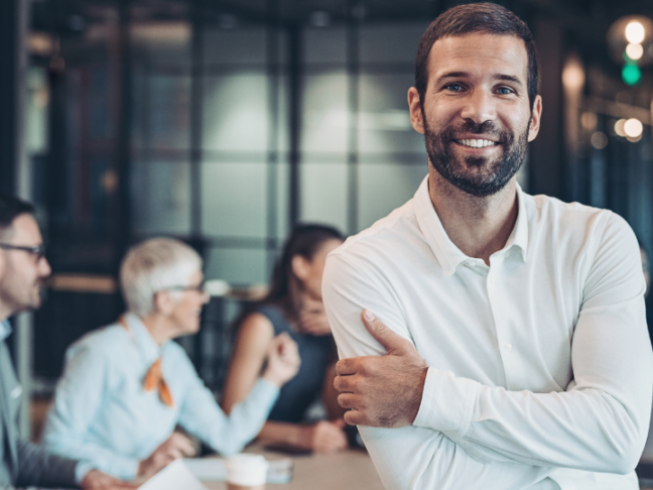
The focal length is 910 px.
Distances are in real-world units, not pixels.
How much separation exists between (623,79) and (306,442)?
334 centimetres

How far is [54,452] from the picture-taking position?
8.59ft

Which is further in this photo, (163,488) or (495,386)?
(163,488)

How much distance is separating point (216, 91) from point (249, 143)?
0.52 m

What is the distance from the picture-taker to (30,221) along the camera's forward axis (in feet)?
8.54

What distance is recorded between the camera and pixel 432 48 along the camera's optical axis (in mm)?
1446

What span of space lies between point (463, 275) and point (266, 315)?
2085 mm

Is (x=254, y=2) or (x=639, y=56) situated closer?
(x=639, y=56)

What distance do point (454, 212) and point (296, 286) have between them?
2.16 m

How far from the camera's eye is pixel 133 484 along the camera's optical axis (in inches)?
88.9

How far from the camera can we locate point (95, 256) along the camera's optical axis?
8252 millimetres

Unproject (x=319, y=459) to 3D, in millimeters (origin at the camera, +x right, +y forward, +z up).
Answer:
(-21, 2912, -683)

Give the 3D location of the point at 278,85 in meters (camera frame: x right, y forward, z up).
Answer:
(-0.38, 7.36, 1.29)

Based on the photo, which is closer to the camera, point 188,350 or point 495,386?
point 495,386

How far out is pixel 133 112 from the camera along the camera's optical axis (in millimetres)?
7693

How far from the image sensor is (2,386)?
7.63 feet

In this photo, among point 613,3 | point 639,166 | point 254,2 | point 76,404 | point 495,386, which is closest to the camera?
point 495,386

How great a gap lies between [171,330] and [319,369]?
0.75m

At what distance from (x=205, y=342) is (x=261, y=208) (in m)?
1.17

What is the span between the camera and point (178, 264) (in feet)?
10.0

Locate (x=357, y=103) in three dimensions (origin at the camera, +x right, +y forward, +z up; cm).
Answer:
(24, 712, 110)

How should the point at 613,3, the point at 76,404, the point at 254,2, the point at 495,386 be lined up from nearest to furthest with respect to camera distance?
the point at 495,386 → the point at 76,404 → the point at 254,2 → the point at 613,3

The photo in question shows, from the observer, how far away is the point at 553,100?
328 inches
